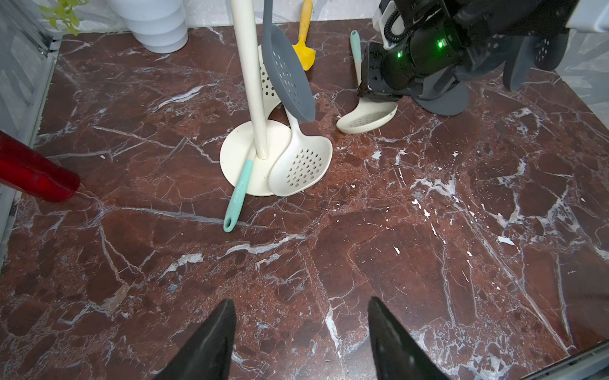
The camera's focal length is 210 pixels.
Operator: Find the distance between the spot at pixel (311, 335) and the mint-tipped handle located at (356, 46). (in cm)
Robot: About 50.9 cm apart.
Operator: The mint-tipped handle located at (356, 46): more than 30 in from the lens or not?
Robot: No
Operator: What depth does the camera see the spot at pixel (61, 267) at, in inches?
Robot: About 10.7 in from the camera.
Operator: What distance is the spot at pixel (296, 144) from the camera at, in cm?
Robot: Depth: 36.2 cm.
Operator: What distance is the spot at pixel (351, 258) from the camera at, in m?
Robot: Its depth is about 0.313 m.
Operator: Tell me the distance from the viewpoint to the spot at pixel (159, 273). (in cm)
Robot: About 28.1 cm.
